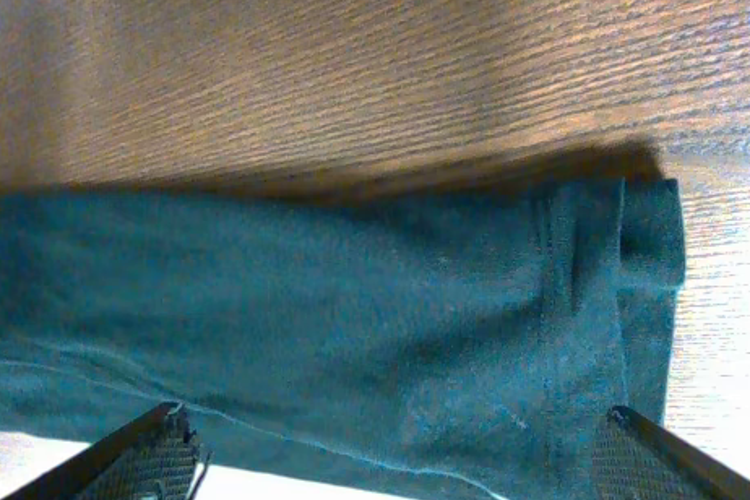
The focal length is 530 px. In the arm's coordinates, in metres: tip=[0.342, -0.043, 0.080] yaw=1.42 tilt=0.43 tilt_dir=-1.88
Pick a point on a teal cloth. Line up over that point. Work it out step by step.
Teal cloth: pixel (400, 344)
Going straight down, the gripper lands at: (500, 268)
Offset right in the picture ~ -0.035 m
Offset up in the picture ~ -0.038 m
Picture right, in the arm's axes = (cos(yaw), sin(yaw)) = (cos(1.42), sin(1.42)) = (0.150, 0.989)
Picture up, in the arm's axes = (-sin(yaw), cos(yaw)) = (-0.989, 0.150)
Move = offset right * picture right + offset up * picture up = -0.035 * (0.150, 0.989) + (-0.038) * (-0.989, 0.150) = (0.032, -0.040) m
New position = tip + move = (0.342, -0.043) + (0.032, -0.040) = (0.374, -0.083) m
Distance to move = sqrt(0.032**2 + (-0.040)**2) = 0.051 m
Lined up already (within 0.02 m)? 0.051 >= 0.02, so no
